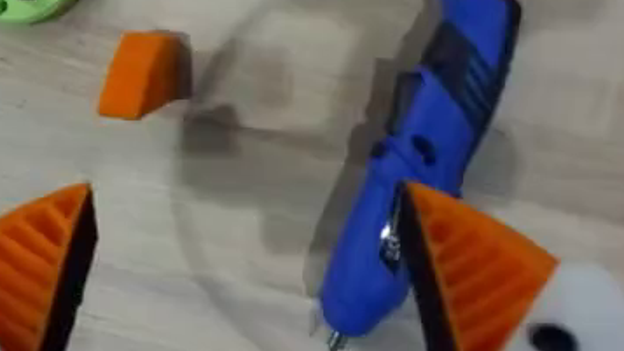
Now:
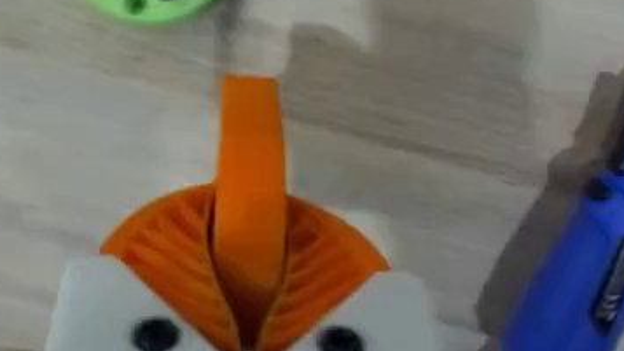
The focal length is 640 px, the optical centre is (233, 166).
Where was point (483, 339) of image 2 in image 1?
[310, 304]
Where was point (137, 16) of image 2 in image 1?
[0, 16]
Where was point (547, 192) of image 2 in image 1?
[348, 163]
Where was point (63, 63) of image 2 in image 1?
out of view
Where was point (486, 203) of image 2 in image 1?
[304, 177]
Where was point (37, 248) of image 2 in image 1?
out of view
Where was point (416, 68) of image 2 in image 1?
[237, 62]
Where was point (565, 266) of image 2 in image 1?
[362, 215]
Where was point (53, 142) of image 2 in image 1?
out of view
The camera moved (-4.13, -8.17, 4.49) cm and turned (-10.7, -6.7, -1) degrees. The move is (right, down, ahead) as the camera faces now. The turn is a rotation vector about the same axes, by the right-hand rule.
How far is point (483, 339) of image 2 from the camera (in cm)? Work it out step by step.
Match in image 1: (310, 304)
Lens distortion: small
With the camera's turn undone = (310, 304) rotated by (10.7, 6.7, 1) degrees = (384, 186)
Parallax in y = 186 - 339 = -153 px
Pixels from centre = 186 - 166 = 20 px
Depth = (focal length × move down - pixels from centre × move ahead) / parallax = (640 × (-8.17) - 20 × 4.49) / (-153) = (-5228.8 - 89.8) / (-153) = -5318.6 / (-153) = 34.8 cm
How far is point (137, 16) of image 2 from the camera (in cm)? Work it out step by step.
Match in image 1: (0, 16)
Lens distortion: small
With the camera's turn undone = (0, 16) rotated by (10.7, 6.7, 1) degrees = (74, -113)
Parallax in y = -113 - 16 = -129 px
Pixels from centre = -113 - 166 = -279 px
Depth = (focal length × move down - pixels from centre × move ahead) / parallax = (640 × (-8.17) - (-279) × 4.49) / (-129) = (-5228.8 - (-1252.71)) / (-129) = -3976.09 / (-129) = 30.8 cm
